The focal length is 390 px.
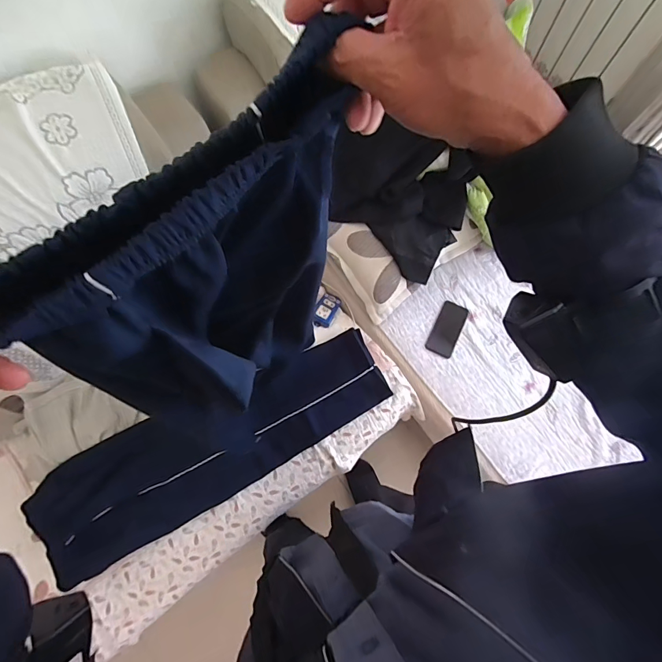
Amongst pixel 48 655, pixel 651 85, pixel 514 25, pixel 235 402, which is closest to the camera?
pixel 48 655

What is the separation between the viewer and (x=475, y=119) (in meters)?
0.198

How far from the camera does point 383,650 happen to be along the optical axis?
0.255 meters

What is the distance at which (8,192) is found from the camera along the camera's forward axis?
2.354 feet

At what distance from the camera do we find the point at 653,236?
0.216m

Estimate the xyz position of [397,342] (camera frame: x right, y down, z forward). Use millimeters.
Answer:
(182, 33, 1079)

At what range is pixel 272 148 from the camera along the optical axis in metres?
0.218

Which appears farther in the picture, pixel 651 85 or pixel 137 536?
pixel 651 85

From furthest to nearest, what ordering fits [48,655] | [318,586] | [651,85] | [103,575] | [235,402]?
[651,85] → [103,575] → [318,586] → [235,402] → [48,655]

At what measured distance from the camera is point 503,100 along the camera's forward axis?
192 millimetres

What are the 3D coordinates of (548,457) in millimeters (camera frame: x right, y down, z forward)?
(548, 320, 991)

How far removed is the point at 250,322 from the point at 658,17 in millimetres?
1637

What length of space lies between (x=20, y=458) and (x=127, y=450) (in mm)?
297

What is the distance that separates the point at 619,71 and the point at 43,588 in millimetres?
2310

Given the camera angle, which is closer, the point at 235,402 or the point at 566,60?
the point at 235,402

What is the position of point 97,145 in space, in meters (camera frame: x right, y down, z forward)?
(-0.445, -0.354, 0.749)

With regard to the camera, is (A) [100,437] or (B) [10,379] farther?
(A) [100,437]

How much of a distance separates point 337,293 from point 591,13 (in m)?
1.282

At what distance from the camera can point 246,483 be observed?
3.207 ft

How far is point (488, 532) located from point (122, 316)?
0.912 feet

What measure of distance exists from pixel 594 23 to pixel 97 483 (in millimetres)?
2051

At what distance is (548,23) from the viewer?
1.400 meters

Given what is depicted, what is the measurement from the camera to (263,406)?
966 mm
